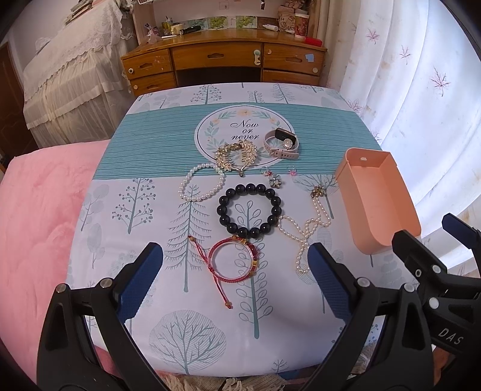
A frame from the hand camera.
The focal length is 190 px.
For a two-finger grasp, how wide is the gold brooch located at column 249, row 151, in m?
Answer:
0.066 m
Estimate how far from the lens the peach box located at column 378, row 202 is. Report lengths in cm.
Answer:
25.5 cm
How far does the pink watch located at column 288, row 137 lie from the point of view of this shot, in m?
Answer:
0.325 m
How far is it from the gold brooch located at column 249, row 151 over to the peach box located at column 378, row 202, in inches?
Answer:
9.9 in
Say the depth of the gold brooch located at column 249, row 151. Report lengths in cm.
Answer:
31.2 cm
